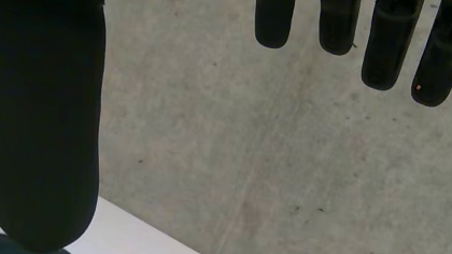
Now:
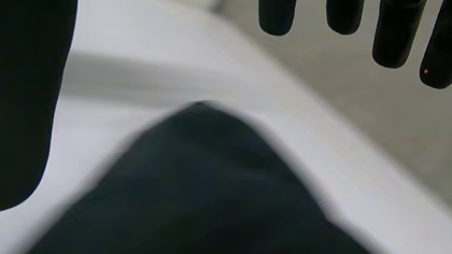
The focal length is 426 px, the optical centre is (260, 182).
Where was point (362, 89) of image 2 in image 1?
[156, 190]
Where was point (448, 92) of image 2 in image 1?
[229, 178]
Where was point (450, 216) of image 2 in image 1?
out of view
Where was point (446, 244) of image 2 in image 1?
out of view
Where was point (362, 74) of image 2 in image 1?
[153, 176]
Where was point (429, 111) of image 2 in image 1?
[219, 198]
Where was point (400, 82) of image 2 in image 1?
[188, 177]
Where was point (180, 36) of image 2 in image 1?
out of view
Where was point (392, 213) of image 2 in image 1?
out of view
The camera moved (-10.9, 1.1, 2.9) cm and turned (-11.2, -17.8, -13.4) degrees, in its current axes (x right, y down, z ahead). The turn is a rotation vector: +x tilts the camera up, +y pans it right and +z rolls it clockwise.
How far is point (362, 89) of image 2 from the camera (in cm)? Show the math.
In image 1: (156, 190)
Lens distortion: small
Without the rotation = (156, 190) rotated by (11.2, 17.8, 13.4) degrees = (300, 98)
Disparity in x = 300 − 362 = -62 px
Pixels from centre = 300 − 260 = 40 px
Depth = (focal length × move right − pixels from centre × move ahead) ÷ disparity = (426 × (-10.9) − 40 × 2.9) ÷ (-62) = (-4643.4 − 116) ÷ (-62) = -4759.4 ÷ (-62) = 76.8 cm
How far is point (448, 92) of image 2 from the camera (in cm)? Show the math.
In image 1: (229, 178)
Lens distortion: small
Without the rotation = (229, 178) rotated by (11.2, 17.8, 13.4) degrees = (375, 101)
Disparity in x = 375 − 448 = -73 px
Pixels from centre = 375 − 260 = 115 px
Depth = (focal length × move right − pixels from centre × move ahead) ÷ disparity = (426 × (-10.9) − 115 × 2.9) ÷ (-73) = (-4643.4 − 333.5) ÷ (-73) = -4976.9 ÷ (-73) = 68.2 cm
